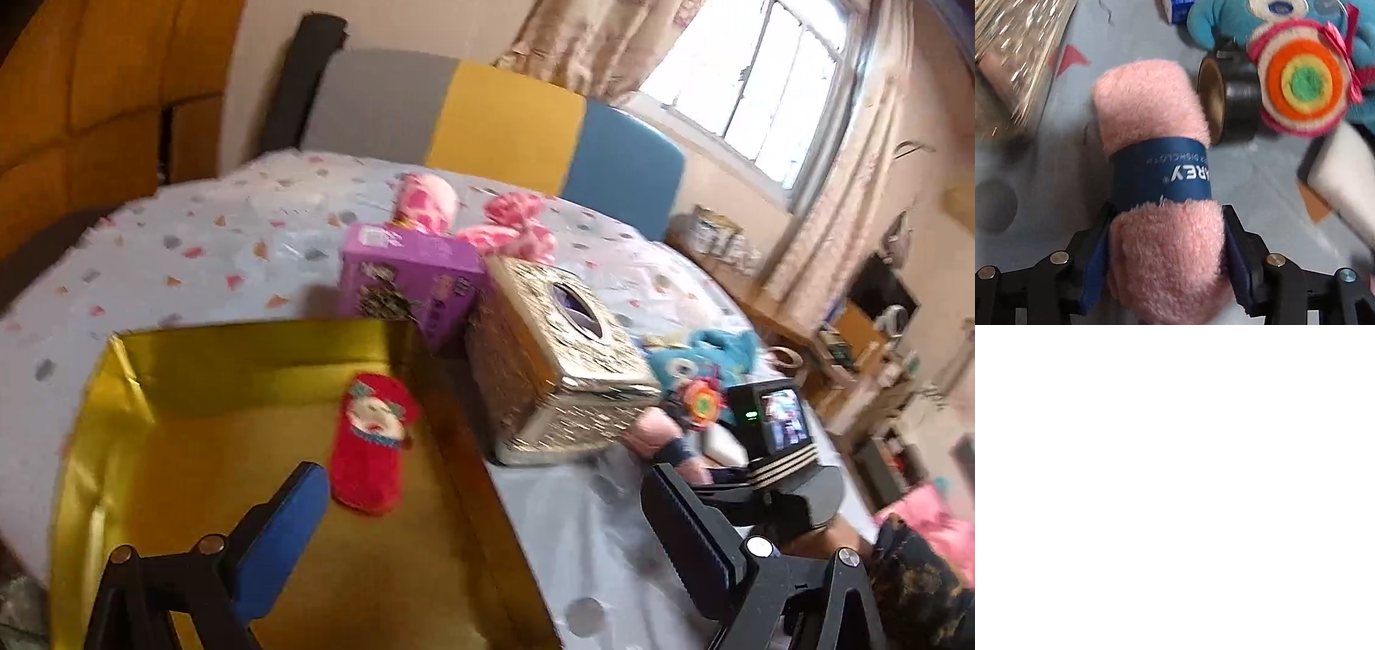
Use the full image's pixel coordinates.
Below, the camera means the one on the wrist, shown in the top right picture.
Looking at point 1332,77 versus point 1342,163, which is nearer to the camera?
point 1332,77

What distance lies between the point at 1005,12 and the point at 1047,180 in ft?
0.28

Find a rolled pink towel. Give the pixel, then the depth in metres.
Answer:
(1157, 139), 0.097 metres

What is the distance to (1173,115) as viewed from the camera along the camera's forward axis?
101 mm

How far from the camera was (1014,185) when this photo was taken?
0.12m

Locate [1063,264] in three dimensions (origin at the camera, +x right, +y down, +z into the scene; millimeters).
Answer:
(-34, 32, 69)

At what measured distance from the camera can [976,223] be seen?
0.346 feet

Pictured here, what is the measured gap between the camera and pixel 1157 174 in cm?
9.2

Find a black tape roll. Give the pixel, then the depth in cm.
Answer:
(1231,103), 11.0 cm

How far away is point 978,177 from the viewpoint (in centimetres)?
11.4

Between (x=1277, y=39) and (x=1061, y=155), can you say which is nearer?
(x=1277, y=39)

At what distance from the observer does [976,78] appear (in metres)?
0.07

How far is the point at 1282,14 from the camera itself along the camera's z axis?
115mm

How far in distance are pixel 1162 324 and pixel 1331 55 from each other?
0.14 meters

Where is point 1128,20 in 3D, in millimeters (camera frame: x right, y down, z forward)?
(-35, -109, 170)

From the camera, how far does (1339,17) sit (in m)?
0.10

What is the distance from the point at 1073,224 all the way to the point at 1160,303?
0.06 metres

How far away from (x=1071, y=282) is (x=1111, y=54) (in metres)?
0.14
